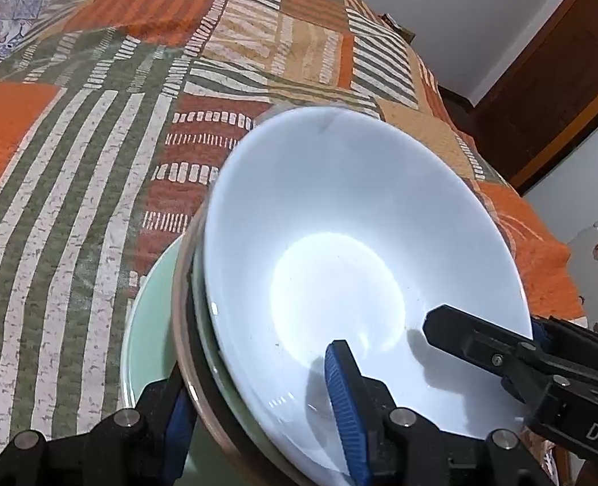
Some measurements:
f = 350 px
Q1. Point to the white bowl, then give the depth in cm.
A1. (358, 271), 15.5 cm

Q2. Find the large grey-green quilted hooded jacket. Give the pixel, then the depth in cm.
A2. not visible

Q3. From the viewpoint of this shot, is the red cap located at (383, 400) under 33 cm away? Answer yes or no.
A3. red cap not visible

